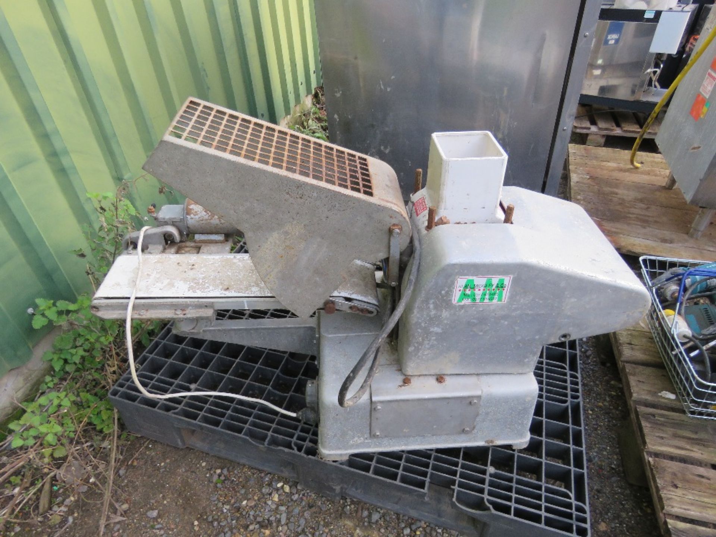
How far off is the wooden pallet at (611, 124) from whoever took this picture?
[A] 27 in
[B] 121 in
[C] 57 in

[B]

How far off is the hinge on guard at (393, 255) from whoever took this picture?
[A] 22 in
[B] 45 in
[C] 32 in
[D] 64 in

[B]

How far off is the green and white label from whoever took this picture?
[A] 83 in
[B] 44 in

[B]

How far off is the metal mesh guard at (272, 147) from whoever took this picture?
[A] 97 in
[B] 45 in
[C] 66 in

[B]

